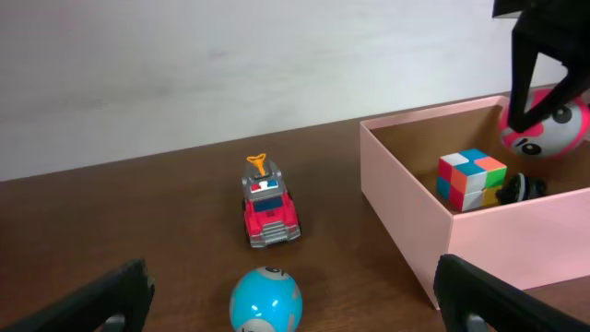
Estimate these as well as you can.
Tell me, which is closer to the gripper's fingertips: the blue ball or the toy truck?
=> The blue ball
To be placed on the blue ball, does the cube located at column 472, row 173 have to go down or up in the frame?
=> Down
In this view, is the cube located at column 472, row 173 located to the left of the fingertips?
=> No
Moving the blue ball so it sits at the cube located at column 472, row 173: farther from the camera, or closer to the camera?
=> Farther
